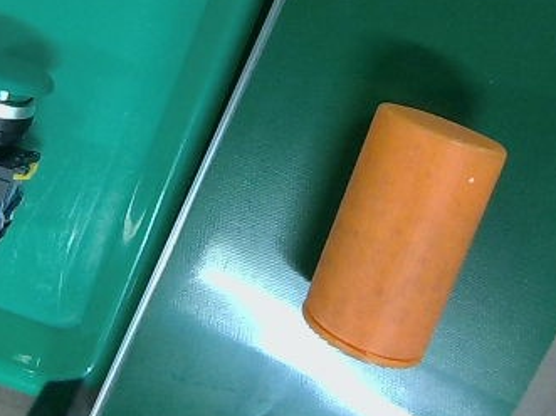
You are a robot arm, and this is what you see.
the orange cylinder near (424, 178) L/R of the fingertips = Right
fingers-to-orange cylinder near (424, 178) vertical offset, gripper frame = 1.0 inches up
